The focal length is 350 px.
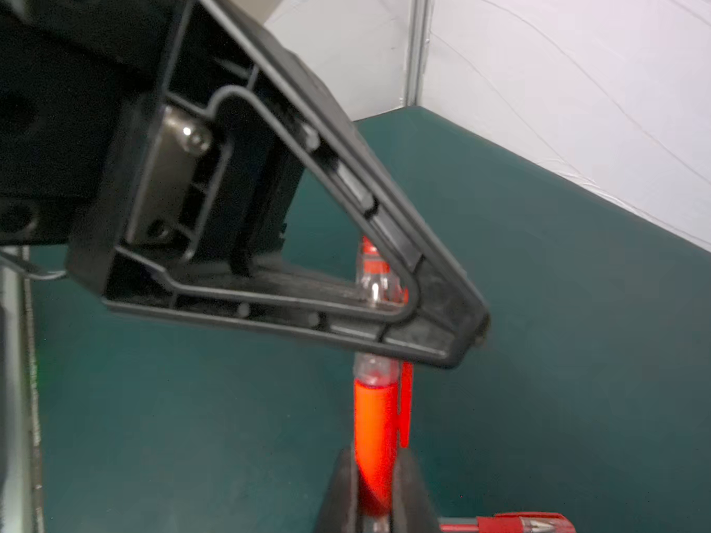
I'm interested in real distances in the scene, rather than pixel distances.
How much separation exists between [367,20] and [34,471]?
29.22 inches

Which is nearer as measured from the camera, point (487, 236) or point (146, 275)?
point (146, 275)

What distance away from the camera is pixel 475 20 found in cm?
64.2

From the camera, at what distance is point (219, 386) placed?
31.3 centimetres

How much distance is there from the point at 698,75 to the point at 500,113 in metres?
0.287

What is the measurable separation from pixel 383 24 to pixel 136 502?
0.766 m

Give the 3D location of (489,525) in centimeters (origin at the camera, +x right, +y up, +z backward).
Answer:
(9.3, -16.8, -24.0)

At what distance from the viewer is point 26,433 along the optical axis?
28.2cm

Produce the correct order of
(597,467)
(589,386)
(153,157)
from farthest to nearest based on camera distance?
(589,386), (597,467), (153,157)

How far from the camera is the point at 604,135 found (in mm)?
523

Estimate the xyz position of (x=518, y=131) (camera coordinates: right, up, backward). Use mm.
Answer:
(302, 230, -638)

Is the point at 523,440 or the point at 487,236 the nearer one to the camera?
the point at 523,440

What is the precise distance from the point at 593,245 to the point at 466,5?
47.5 cm

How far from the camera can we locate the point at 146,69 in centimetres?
7.9

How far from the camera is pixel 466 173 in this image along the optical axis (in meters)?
0.604

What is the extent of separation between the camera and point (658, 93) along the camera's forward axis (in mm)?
455

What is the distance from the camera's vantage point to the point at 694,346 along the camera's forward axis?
357 millimetres
